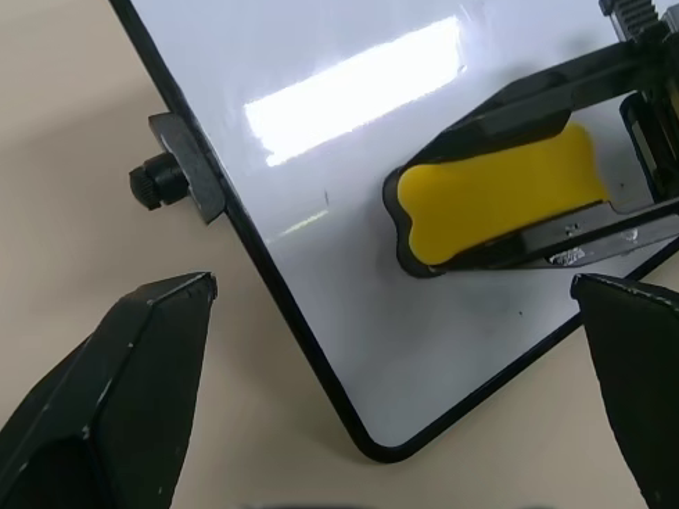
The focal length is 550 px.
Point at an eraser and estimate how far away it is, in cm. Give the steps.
Location: (503, 194)
Edges: (397, 226), (597, 174)
Size in the image = √((597 - 397)² + (226 - 174)²) = 207 px
Physical size ≈ 5.8 cm
Distance = focal length · physical size / size in the image = 550 · 5.8 / 207 = 15.4 cm
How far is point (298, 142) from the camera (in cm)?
15.2
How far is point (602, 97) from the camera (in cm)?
14.8
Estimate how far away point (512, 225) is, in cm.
14.8
